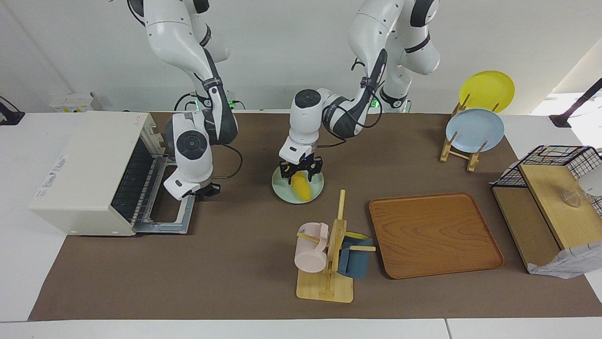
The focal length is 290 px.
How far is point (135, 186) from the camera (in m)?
0.985
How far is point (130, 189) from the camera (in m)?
0.979
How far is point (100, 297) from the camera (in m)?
0.809
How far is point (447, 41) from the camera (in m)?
1.678
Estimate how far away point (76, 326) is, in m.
0.762
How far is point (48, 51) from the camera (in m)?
1.612
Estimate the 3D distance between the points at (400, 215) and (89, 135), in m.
1.011
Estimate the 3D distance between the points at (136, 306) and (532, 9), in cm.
222.1
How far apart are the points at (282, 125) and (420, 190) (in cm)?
59.0
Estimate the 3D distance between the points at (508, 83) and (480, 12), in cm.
73.7
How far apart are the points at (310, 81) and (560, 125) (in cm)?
128.2
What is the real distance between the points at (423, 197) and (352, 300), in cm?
43.6
